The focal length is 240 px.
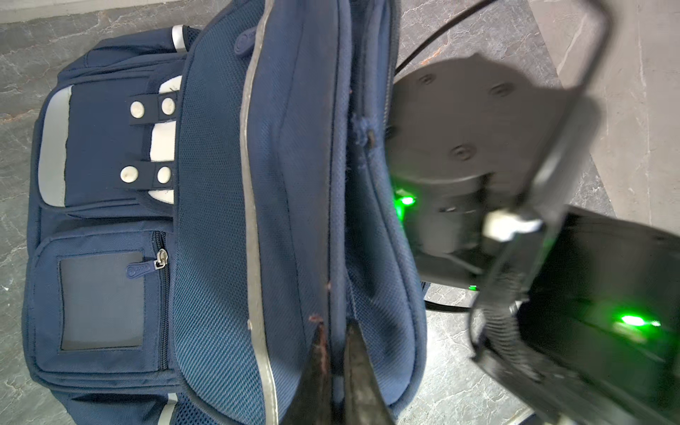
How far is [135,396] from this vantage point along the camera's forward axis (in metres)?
0.232

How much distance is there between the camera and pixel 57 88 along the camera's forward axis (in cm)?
24.9

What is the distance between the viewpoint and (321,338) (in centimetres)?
7.8

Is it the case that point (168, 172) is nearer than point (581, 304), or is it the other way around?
point (581, 304)

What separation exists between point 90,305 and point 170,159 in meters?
0.164

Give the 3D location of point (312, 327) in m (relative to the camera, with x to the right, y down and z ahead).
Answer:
(-0.012, 0.049, 0.101)

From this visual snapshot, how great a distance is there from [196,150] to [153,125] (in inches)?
4.29

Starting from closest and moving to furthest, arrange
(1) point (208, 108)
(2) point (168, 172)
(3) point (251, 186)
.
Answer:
(3) point (251, 186), (1) point (208, 108), (2) point (168, 172)

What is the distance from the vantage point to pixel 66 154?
0.759 feet

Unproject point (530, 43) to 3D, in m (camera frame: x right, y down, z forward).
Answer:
(0.377, -0.295, 0.467)

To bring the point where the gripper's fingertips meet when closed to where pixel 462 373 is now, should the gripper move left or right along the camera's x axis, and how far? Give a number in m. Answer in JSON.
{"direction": "right", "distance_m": 0.182}

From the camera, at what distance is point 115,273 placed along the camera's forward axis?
0.237m

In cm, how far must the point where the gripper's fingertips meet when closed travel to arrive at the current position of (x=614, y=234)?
11.7

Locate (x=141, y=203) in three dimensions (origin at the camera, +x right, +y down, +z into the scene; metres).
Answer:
(-0.185, 0.000, 0.221)

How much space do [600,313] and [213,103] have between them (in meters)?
0.224

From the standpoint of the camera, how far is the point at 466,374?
35.3 centimetres

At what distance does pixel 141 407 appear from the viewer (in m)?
0.231

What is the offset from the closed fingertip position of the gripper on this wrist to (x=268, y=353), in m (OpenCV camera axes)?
(-0.032, 0.014, 0.017)

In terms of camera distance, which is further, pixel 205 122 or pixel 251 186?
pixel 205 122

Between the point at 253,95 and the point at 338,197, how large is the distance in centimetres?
7.9

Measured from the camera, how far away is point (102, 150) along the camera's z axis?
9.06 inches

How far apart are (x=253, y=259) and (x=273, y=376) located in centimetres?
5.1

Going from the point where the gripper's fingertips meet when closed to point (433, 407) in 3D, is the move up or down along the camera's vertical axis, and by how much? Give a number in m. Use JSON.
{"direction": "down", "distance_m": 0.220}

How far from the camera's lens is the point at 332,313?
0.078 m

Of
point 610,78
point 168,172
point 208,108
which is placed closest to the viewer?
point 208,108

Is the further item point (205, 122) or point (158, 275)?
point (158, 275)

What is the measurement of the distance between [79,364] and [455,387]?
0.449m
